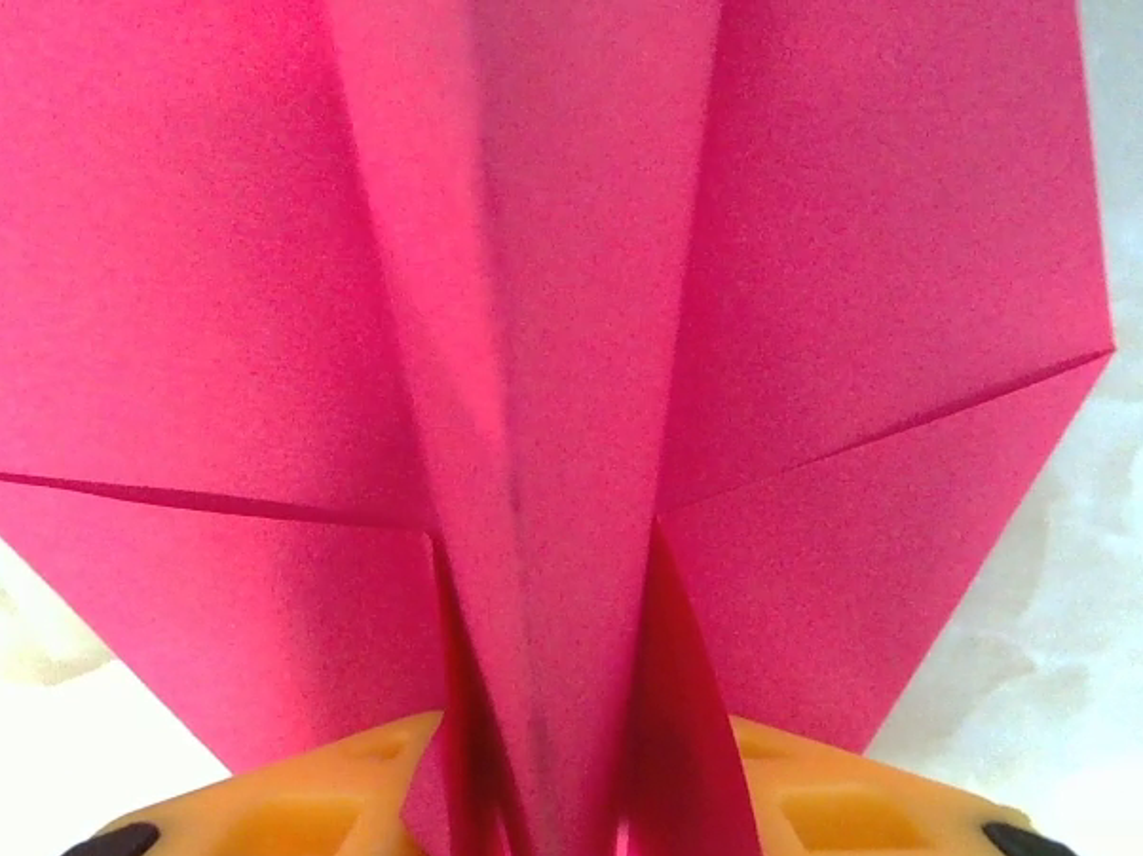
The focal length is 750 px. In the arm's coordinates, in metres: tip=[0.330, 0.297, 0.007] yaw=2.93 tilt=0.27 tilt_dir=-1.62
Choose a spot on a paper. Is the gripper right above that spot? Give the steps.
Paper: pixel (756, 247)
Where the gripper would land: (571, 745)
Offset right in the picture: about 0.020 m
Offset up in the picture: about 0.060 m
Picture right, in the arm's axes = (cos(yaw), sin(yaw)) = (cos(2.93), sin(2.93)) = (-0.978, 0.210)
Picture up, in the arm's axes = (-sin(yaw), cos(yaw)) = (-0.210, -0.978)
Move = offset right * picture right + offset up * picture up = 0.020 * (-0.978, 0.210) + 0.060 * (-0.210, -0.978) = (-0.032, -0.054) m
Target = tip + move = (0.330, 0.297) + (-0.032, -0.054) = (0.298, 0.243) m
Distance to move = sqrt((-0.032)^2 + (-0.054)^2) = 0.063 m
Lined up (within 0.02 m)? 0.063 >= 0.02, so no
